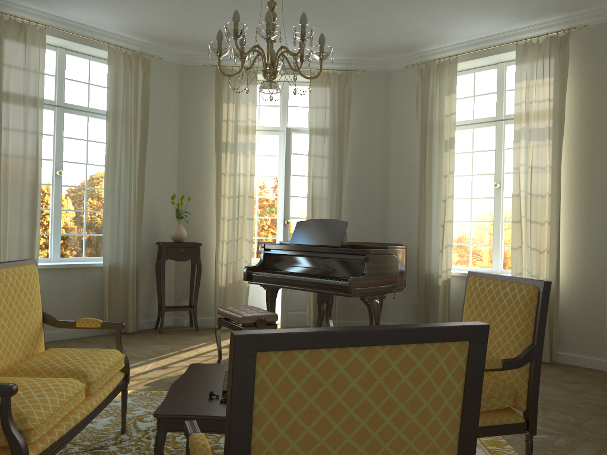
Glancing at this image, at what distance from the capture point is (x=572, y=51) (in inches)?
216

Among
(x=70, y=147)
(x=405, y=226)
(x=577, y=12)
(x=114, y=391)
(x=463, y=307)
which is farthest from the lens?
(x=405, y=226)

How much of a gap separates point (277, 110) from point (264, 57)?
4310mm

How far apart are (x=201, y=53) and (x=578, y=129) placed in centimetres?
461

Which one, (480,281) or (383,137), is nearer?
(480,281)

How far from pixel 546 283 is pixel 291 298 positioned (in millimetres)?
4715

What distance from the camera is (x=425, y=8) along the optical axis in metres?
5.34

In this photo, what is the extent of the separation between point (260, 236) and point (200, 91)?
2.13 m

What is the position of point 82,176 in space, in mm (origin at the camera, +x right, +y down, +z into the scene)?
(-2709, -620, 6433)

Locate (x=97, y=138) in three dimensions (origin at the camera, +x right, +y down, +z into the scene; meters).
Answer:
(-2.57, -1.11, 6.56)

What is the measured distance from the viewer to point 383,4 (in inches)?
207

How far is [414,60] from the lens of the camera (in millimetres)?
6757

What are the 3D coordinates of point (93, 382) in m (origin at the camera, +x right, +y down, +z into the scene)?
(-1.08, 0.80, 2.72)

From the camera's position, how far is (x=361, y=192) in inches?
279

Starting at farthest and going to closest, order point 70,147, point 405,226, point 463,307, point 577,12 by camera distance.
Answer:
point 405,226
point 70,147
point 577,12
point 463,307

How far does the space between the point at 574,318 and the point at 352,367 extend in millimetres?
5014

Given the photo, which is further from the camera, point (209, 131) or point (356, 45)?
point (209, 131)

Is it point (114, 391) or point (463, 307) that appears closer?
point (114, 391)

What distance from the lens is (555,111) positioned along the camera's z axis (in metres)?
5.43

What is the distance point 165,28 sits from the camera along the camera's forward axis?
6068 millimetres

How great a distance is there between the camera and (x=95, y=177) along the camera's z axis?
258 inches

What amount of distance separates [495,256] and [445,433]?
5328 mm

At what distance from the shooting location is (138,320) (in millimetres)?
6658
